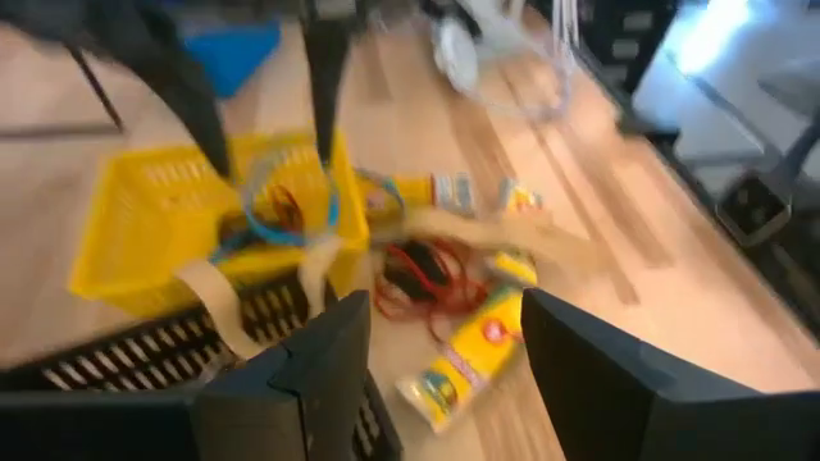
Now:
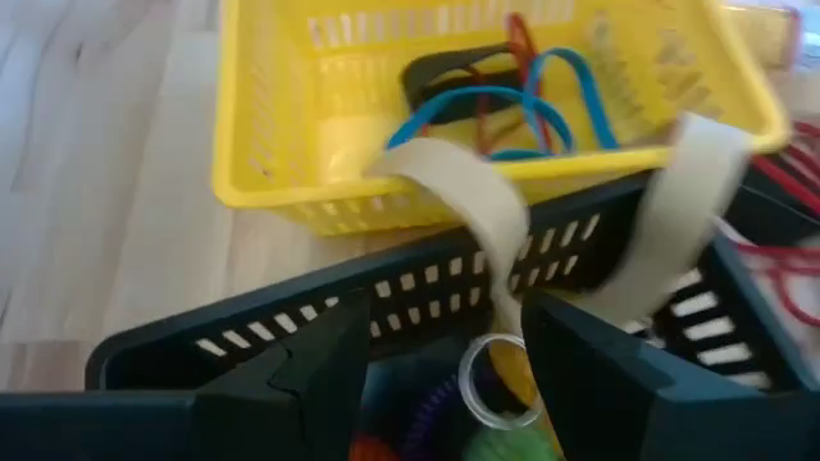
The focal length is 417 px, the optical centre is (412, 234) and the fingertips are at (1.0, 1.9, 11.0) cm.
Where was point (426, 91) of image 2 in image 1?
[228, 231]
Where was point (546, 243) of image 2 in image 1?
[264, 308]
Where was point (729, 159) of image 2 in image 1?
[329, 254]
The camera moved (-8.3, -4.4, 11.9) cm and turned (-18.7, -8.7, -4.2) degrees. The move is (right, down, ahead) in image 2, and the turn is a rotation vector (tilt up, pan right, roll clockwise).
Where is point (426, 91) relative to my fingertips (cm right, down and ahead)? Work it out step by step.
In image 1: (228, 231)
Lens distortion: small
Without the rotation = (228, 231) rotated by (18.7, 8.7, 4.2) degrees = (297, 82)
Disparity in x = 297 − 426 = -129 px
Pixels from centre = 297 − 412 = -115 px
Depth = (focal length × move right − pixels from centre × move ahead) ÷ disparity = (417 × (-8.3) − (-115) × 11.9) ÷ (-129) = (-3461.1 − (-1368.5)) ÷ (-129) = -2092.6 ÷ (-129) = 16.2 cm
Right of the camera = (x − centre x) × depth ÷ focal length = (426 − 412) × 16.2 ÷ 417 = 0.5 cm
Down from the camera = (y − centre y) × depth ÷ focal length = (91 − 234) × 16.2 ÷ 417 = -5.6 cm
From the fingertips = (right, down, depth) − fingertips = (0.5, -5.6, 16.2) − (1.0, 1.9, 11.0) = (-0.5, -7.5, 5.2) cm
Between the fingers? no
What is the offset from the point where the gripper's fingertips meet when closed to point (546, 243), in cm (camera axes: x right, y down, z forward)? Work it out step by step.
In image 1: (264, 308)
Lens distortion: small
Without the rotation = (264, 308) rotated by (18.7, 8.7, 4.2) degrees = (333, 162)
Disparity in x = 333 − 546 = -213 px
Pixels from centre = 333 − 412 = -79 px
Depth = (focal length × move right − pixels from centre × move ahead) ÷ disparity = (417 × (-8.3) − (-79) × 11.9) ÷ (-213) = (-3461.1 − (-940.1)) ÷ (-213) = -2521 ÷ (-213) = 11.8 cm
Right of the camera = (x − centre x) × depth ÷ focal length = (546 − 412) × 11.8 ÷ 417 = 3.8 cm
Down from the camera = (y − centre y) × depth ÷ focal length = (243 − 234) × 11.8 ÷ 417 = 0.3 cm
From the fingertips = (right, down, depth) − fingertips = (3.8, 0.3, 11.8) − (1.0, 1.9, 11.0) = (2.8, -1.6, 0.8) cm
Between the fingers? maybe
